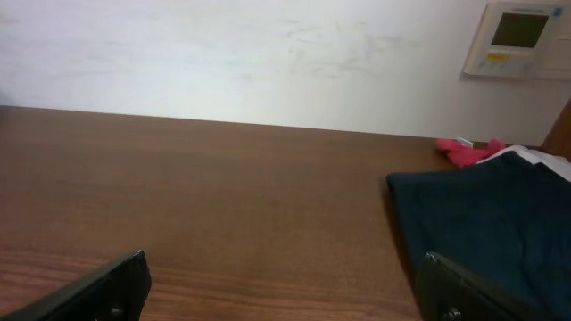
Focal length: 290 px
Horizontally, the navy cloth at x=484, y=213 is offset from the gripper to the right.
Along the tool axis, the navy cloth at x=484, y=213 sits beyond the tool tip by 228 mm.
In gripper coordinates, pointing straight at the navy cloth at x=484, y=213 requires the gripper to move down.
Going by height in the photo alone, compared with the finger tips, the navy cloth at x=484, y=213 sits higher.
